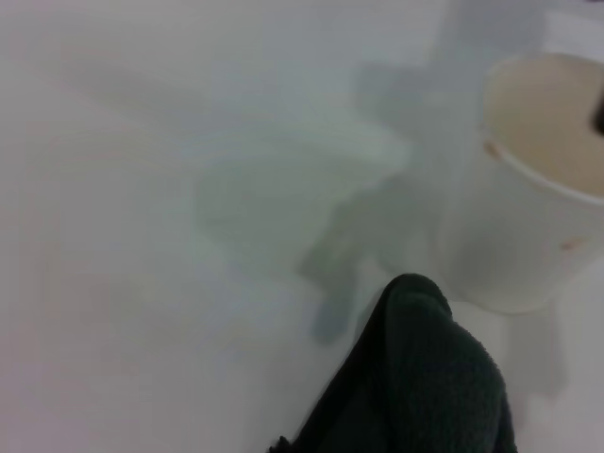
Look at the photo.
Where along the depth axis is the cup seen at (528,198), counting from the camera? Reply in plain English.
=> Somewhere near 0.170 metres.
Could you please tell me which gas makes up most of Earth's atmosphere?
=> Nitrogen
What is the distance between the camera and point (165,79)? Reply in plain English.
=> Around 0.283 metres.
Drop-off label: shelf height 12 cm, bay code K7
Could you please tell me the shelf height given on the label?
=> 12 cm
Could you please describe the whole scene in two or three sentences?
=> A white cup with an open top stands on a pale, smooth surface at the right side of the view. A dark, rounded gripper finger reaches in from the bottom edge, and soft shadows fall across the surface. The picture is rather blurry.
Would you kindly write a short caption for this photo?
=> A dark gripper finger near a white cup on a pale surface.
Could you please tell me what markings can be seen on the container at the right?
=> It has small brownish-orange marks on its rim and side.
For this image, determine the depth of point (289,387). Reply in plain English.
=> The camera is 0.199 metres from point (289,387).
